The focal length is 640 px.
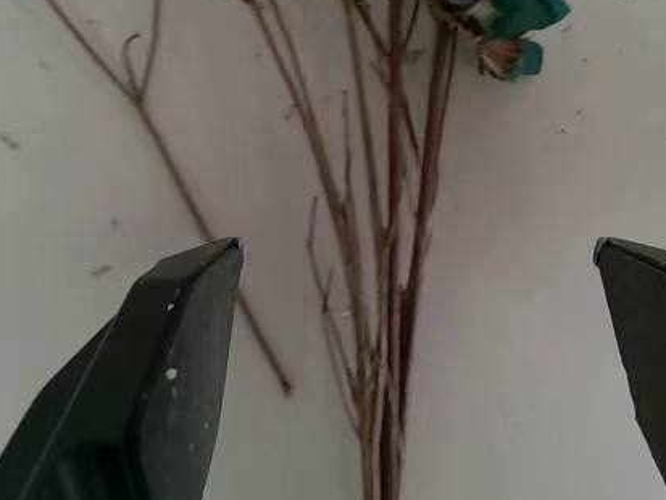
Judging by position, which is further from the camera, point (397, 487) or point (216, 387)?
point (397, 487)

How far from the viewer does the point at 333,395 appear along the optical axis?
0.147 meters

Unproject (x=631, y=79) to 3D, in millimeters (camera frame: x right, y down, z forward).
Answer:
(73, -42, 151)

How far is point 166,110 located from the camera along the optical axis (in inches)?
5.57

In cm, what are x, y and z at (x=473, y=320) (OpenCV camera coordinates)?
(3.3, 1.6, 14.9)

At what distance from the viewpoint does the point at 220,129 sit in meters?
0.142

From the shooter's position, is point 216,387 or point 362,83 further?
point 362,83

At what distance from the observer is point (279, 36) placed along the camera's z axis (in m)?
0.142

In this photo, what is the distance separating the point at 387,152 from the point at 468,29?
0.032 meters

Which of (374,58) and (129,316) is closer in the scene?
(129,316)

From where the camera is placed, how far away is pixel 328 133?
0.143 m

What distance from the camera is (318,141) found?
0.471 feet

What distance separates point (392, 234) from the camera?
0.476ft

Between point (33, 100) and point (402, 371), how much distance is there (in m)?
0.101

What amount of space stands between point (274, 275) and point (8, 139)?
0.065m

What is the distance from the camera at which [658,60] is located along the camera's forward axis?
151 mm

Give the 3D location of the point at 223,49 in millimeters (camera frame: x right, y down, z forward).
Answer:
(-25, -45, 142)

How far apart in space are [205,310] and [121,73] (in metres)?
0.078

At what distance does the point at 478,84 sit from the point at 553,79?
0.019 meters

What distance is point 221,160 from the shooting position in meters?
0.143

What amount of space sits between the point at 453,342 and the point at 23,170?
104mm
